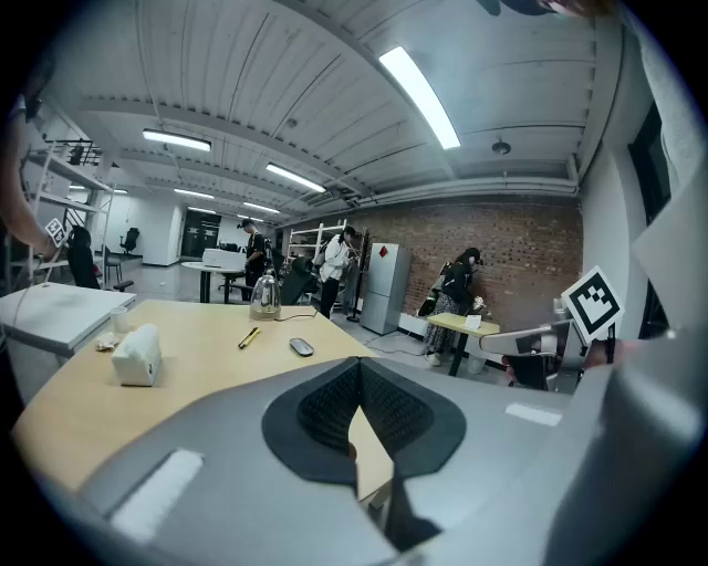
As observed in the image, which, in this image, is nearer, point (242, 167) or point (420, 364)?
point (420, 364)

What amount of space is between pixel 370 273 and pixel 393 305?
2.216ft

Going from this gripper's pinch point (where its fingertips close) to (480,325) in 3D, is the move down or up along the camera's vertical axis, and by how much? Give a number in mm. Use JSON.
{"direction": "down", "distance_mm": 406}

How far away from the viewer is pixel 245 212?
4.762 meters

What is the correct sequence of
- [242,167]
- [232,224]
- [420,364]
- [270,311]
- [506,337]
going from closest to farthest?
[506,337], [270,311], [420,364], [242,167], [232,224]

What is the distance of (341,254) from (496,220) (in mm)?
2462

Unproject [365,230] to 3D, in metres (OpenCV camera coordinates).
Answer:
(0.192, -1.026, 3.657)

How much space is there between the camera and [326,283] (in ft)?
8.466

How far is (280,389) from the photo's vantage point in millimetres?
65

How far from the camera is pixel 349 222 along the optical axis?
4215mm

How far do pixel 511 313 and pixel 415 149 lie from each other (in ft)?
8.990

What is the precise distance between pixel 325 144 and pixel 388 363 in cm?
304.5

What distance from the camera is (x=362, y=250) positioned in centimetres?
357.5

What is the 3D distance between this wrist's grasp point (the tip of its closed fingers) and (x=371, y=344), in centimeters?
240.3

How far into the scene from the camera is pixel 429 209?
2.800 meters

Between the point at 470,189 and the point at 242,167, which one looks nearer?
the point at 470,189

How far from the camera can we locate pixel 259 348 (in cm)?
48.8

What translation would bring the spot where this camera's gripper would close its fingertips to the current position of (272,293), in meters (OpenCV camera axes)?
(-0.421, 0.032, 0.654)

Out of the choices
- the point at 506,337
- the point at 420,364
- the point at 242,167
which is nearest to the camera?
the point at 506,337

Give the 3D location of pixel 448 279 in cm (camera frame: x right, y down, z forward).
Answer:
(117.4, 3.8, 198.6)

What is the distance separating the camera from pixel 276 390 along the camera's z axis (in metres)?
0.064

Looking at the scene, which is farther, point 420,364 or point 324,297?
point 324,297

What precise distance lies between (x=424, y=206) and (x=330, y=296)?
7.775 feet

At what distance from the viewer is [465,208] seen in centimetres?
236.9

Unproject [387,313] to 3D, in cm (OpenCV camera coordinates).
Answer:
(49.9, 60.7, 265.0)

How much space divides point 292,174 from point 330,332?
9.450ft

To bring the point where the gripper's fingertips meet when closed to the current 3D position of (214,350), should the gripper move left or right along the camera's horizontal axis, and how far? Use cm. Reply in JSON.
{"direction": "left", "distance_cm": 44.7}
